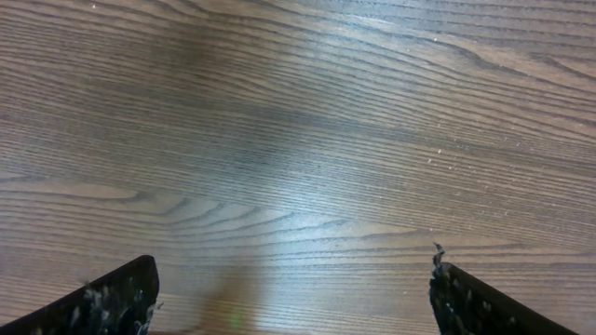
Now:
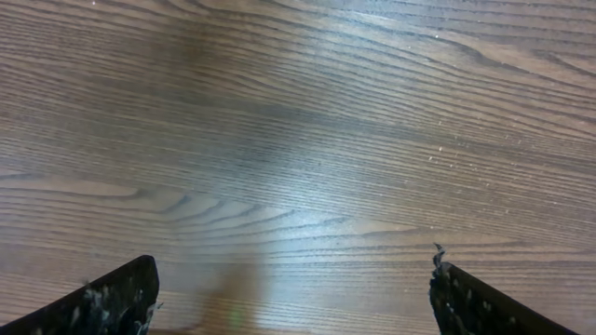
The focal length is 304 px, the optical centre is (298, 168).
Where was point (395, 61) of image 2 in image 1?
[394, 64]
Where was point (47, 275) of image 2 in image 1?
[46, 278]
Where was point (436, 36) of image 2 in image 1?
[434, 39]
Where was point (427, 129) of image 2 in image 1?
[426, 132]
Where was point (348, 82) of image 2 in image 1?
[347, 85]
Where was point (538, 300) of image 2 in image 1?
[538, 302]
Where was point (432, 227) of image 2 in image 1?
[431, 229]
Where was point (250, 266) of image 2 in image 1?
[250, 268]
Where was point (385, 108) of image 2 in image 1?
[384, 111]
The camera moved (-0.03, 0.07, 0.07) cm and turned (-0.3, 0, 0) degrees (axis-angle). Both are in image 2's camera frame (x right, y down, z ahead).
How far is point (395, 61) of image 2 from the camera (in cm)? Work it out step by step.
Same point in image 1: (394, 64)
Lens distortion: small
With the camera's turn undone = (394, 64) rotated by (0.3, 0, 0) degrees = (394, 62)
Parallax in x = 394 - 395 = -1 px, too small to triangulate
Depth ≈ 21.7 cm
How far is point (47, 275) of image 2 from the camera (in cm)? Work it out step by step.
Same point in image 1: (46, 278)
Lens distortion: small
With the camera's turn undone = (46, 278) rotated by (0.3, 0, 0) degrees = (46, 276)
Parallax in x = 46 - 47 = -1 px, too small to triangulate
Depth ≈ 30.2 cm
